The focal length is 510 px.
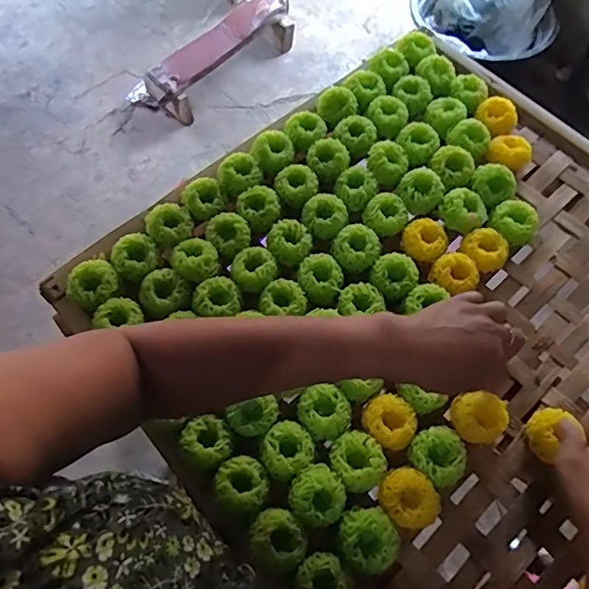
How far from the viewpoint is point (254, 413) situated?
1.598 feet

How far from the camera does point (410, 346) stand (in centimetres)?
39.6

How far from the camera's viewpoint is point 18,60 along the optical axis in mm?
2051

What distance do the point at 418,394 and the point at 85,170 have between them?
5.569 ft

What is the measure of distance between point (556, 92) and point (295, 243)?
2.004 metres

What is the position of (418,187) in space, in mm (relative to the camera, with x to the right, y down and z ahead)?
(141, -122, 574)

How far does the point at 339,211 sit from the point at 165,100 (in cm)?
150.3

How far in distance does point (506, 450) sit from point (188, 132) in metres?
1.759

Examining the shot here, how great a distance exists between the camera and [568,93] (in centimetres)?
204.9

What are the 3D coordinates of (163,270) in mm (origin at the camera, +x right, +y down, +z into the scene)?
(-138, -25, 531)

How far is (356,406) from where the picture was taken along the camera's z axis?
49.2 cm

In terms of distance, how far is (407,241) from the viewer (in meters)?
0.556

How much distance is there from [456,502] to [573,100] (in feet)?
6.855

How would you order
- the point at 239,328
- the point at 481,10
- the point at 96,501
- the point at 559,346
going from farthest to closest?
1. the point at 481,10
2. the point at 559,346
3. the point at 239,328
4. the point at 96,501

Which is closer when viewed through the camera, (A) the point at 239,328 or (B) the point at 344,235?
(A) the point at 239,328

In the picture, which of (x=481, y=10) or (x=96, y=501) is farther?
(x=481, y=10)

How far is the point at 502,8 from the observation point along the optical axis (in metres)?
2.027

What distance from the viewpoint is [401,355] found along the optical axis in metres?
0.399

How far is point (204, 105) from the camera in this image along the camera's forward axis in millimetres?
1955

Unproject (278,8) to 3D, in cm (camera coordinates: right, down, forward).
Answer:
(-6.2, -110.8, 196.7)

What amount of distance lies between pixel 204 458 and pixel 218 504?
0.041 meters

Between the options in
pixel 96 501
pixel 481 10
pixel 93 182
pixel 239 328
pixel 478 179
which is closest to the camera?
pixel 96 501
